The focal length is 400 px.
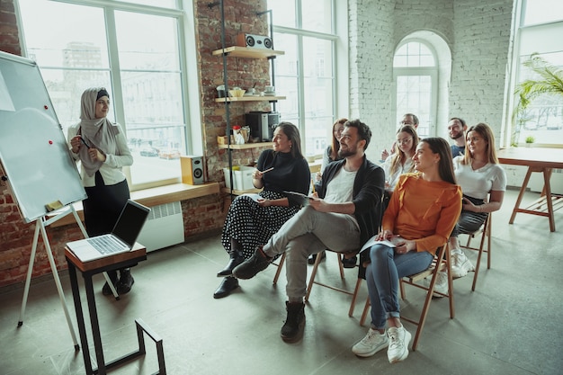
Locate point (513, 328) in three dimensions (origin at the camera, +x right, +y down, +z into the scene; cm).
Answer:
(147, 89, 254)

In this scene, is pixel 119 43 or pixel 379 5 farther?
pixel 379 5

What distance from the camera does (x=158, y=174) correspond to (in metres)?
4.47

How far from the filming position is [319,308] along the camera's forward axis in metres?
2.89

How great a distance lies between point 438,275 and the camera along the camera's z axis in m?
3.06

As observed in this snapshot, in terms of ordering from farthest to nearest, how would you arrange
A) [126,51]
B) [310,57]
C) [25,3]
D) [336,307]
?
[310,57], [126,51], [25,3], [336,307]

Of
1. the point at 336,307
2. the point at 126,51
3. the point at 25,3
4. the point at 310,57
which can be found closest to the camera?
the point at 336,307

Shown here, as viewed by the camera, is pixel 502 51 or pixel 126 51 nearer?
pixel 126 51

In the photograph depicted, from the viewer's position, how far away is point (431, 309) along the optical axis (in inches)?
110

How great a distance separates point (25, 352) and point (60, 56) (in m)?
2.57

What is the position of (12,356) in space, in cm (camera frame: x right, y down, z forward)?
(-162, 102, 242)

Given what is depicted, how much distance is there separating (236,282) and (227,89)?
2.18 m

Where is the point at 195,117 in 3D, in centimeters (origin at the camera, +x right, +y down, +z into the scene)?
(-97, -79, 452)

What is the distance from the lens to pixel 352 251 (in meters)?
2.67

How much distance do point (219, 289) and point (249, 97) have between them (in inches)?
86.8

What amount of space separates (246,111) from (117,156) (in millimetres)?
1951

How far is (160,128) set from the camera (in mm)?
4418

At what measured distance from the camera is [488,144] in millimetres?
3242

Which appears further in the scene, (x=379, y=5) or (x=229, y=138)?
(x=379, y=5)

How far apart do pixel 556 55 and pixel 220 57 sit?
5.20 metres

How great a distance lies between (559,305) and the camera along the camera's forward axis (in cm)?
282

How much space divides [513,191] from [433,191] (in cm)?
483

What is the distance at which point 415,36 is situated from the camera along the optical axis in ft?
22.4
